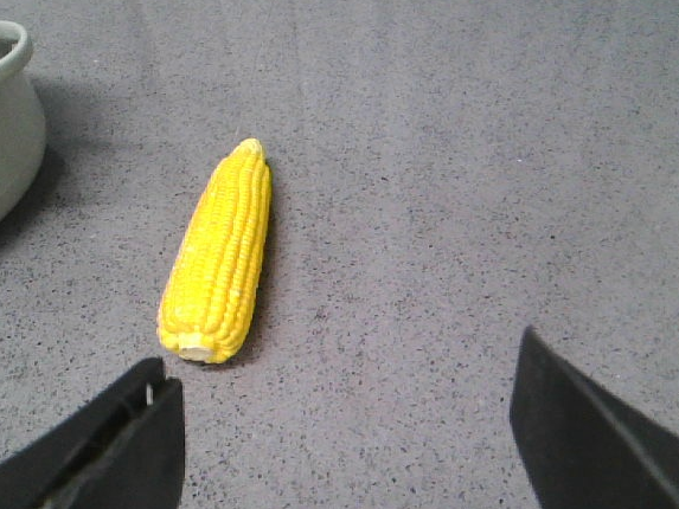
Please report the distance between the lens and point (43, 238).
40.7 cm
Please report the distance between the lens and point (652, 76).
53.4 cm
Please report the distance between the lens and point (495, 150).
46.7 cm
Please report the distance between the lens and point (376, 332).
35.3 cm
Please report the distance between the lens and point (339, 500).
28.9 cm
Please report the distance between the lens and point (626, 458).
7.7 cm
